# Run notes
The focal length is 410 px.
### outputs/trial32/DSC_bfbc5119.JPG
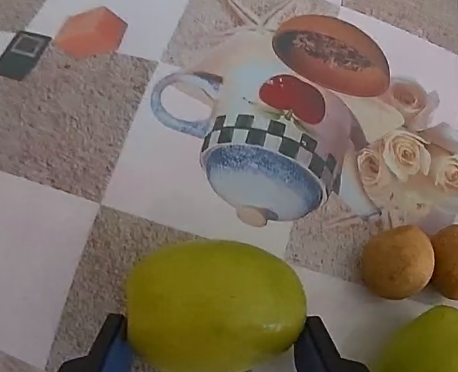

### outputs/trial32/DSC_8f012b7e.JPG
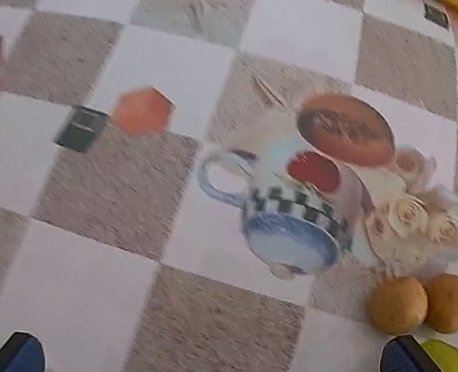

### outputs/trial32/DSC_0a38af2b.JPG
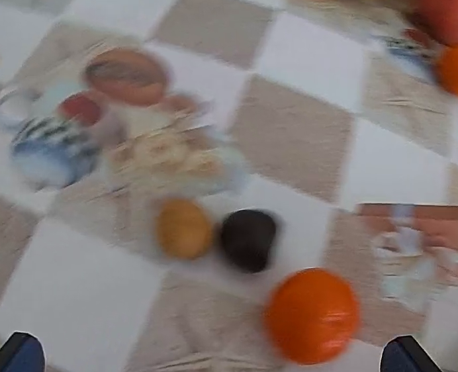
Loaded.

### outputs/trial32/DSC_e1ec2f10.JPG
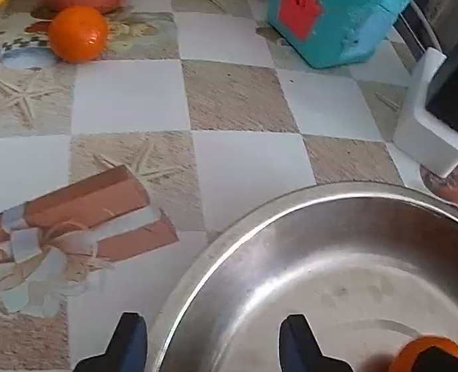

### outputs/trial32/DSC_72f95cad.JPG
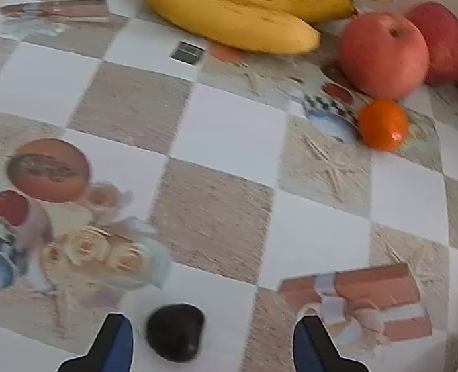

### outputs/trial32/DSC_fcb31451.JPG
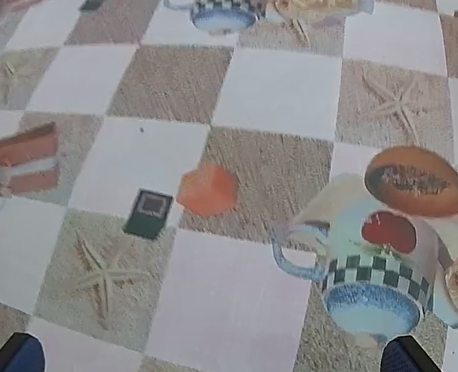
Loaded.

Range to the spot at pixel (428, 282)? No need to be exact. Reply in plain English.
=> The spot at pixel (428, 282) has a depth from the camera of 164 millimeters.
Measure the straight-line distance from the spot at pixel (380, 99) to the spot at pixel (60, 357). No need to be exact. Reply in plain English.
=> The spot at pixel (60, 357) lies at a distance from the spot at pixel (380, 99) of about 214 millimeters.
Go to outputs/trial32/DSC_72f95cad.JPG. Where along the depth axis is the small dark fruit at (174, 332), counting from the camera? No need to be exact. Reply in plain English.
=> Measured from the camera, the small dark fruit at (174, 332) is 172 millimeters away.
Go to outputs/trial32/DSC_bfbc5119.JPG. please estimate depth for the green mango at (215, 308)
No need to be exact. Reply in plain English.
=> The green mango at (215, 308) sits 96 millimeters from the camera.
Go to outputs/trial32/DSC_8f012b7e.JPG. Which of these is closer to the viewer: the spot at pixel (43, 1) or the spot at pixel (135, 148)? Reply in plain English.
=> Between the spot at pixel (135, 148) and the spot at pixel (43, 1), the nearer to the camera turns out to be the spot at pixel (135, 148).
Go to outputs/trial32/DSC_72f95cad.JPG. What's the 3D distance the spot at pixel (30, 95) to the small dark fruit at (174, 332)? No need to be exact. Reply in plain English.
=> As the crow flies, the spot at pixel (30, 95) to the small dark fruit at (174, 332) is 175 millimeters.
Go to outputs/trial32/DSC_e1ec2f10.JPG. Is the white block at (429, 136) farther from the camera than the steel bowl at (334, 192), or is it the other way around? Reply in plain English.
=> Between the steel bowl at (334, 192) and the white block at (429, 136), the one that lies farther from the camera is the white block.
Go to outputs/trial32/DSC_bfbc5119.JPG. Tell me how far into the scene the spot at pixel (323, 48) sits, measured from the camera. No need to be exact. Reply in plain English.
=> Along the camera's viewing axis, the spot at pixel (323, 48) is 165 millimeters out.
